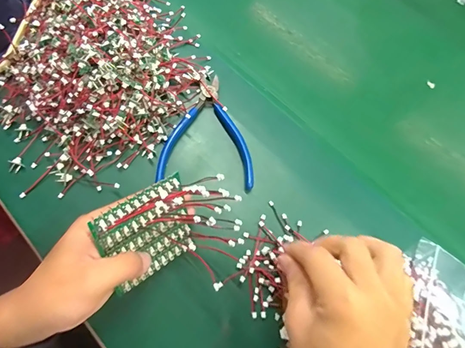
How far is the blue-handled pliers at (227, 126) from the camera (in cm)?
38.0
